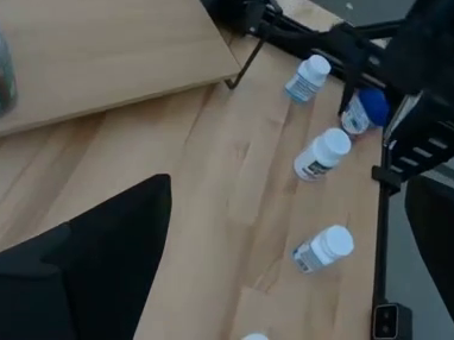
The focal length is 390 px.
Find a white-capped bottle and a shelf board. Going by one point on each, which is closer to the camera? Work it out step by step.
White-capped bottle: at (330, 245), depth ≈ 47.9 cm
Shelf board: at (113, 48), depth ≈ 53.8 cm
Comparison: 47.9 < 53.8
Closer to the camera: white-capped bottle
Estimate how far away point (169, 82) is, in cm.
54.7
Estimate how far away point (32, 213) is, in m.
0.438
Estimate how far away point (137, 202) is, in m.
0.085
